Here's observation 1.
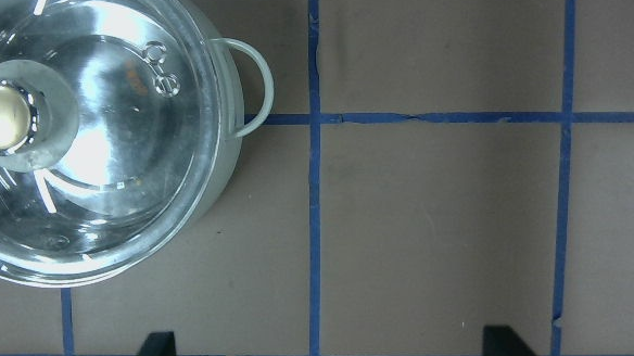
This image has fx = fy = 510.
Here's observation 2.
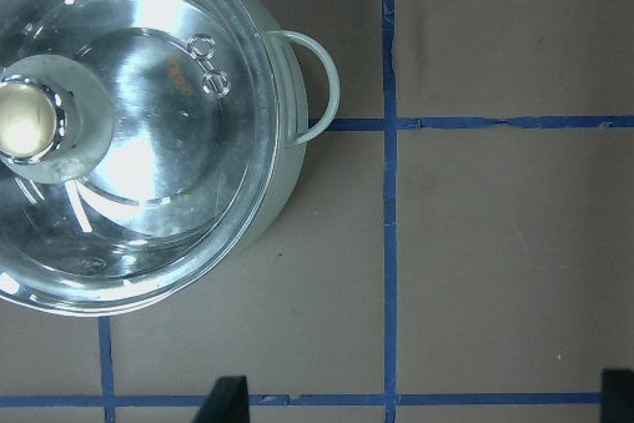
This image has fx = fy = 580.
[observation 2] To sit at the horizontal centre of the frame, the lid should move right.
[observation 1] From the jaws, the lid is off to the left as seen in the photo.
